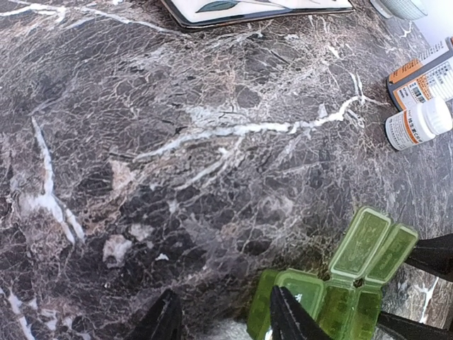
**Along the gripper frame's vertical axis, how far is the floral plate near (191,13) from where the gripper points? Round it.**
Up 12 centimetres.

**Gripper vs the white pill bottle in the camera picture: move up or move down to point straight at it?**
Up.

**How far ahead of your fingertips is the floral plate, counting only the way the gripper faces? Round it.**
Approximately 9 centimetres.

**fingers to the bowl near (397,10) how far
Round it.**
Approximately 40 centimetres.

**How far left/right must the TCP travel to sit in line with the floral plate? Round it.**
Left 2 centimetres.

**if the hand moves 20 centimetres straight ahead, does it still fall short of the white pill bottle**
Nope.

